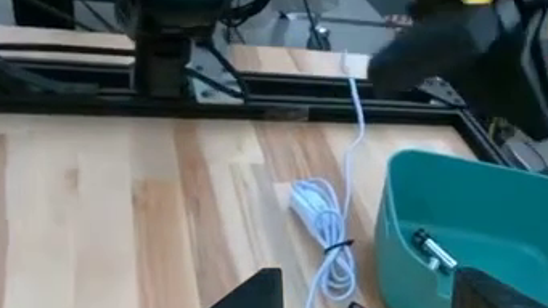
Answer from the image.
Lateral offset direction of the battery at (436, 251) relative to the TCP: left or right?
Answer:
Right for the battery at (436, 251).
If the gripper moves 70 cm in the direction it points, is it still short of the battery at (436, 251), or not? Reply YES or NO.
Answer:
NO
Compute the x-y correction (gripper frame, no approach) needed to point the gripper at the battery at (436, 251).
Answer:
It's 9.8 cm right and 15.2 cm down in the gripper's frame.
